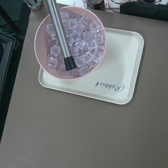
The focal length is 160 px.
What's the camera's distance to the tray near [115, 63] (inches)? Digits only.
19.8
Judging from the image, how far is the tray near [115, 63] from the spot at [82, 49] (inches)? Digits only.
4.4
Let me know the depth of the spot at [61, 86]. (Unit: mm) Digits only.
539
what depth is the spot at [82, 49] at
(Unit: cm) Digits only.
47.0
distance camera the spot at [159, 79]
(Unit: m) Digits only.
0.475
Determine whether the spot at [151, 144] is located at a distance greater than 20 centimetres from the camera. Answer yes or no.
yes
